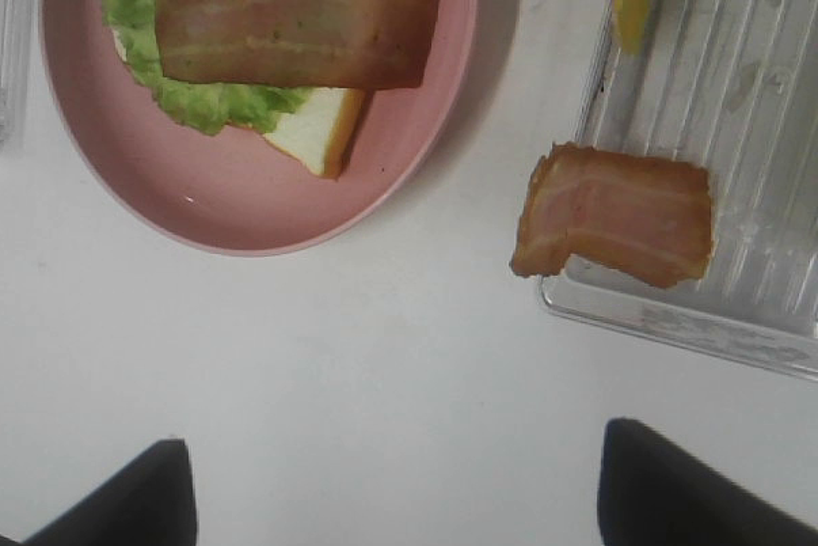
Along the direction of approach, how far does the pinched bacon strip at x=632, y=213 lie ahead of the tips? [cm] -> 16.0 cm forward.
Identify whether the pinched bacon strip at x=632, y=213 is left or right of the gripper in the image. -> I'd say right.
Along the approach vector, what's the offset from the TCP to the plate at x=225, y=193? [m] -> Approx. 0.225 m.
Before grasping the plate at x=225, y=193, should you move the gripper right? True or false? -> false
